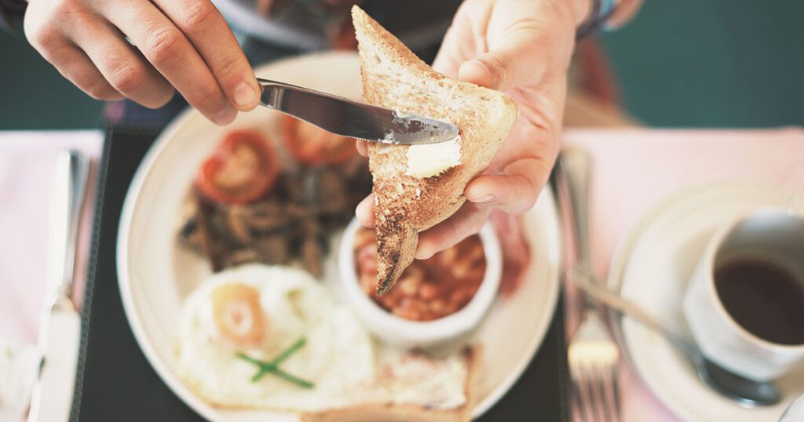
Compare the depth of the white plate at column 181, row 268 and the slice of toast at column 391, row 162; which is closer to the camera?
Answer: the slice of toast
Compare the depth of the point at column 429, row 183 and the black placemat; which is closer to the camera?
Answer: the point at column 429, row 183
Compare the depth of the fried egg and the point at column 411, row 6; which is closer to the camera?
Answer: the fried egg
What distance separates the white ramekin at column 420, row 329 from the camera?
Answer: 0.482 metres
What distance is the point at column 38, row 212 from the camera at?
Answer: 0.527 metres
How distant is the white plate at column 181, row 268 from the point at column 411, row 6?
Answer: 0.256 metres
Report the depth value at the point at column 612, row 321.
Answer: 0.493 metres
